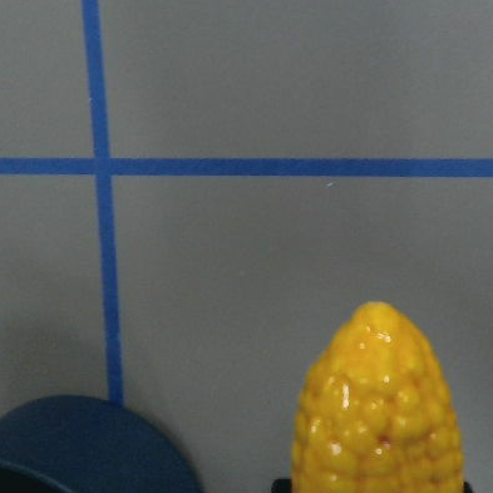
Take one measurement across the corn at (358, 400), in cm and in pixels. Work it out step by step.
Real size ≈ 4.1 cm
Opposite edges: (299, 400), (452, 400)
Apparent size = 452 − 299 = 153 px
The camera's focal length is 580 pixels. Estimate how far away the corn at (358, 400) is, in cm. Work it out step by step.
Depth = focal length × real size / apparent size = 580 × 4.1 / 153 = 15.5 cm
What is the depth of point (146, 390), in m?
0.34
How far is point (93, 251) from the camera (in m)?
0.33
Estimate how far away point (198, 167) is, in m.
0.32
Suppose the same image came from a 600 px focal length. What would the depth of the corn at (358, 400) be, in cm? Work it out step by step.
Depth = focal length × real size / apparent size = 600 × 4.1 / 153 = 16.1 cm
